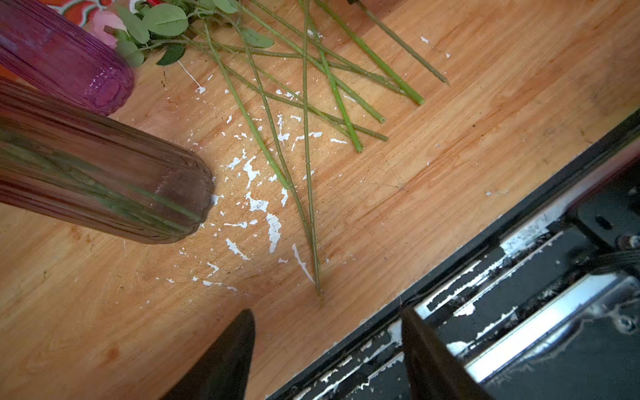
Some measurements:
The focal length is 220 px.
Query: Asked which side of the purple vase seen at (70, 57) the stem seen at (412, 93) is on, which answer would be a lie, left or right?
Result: left
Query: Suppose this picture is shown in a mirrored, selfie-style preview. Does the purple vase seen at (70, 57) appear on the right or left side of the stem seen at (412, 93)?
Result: right
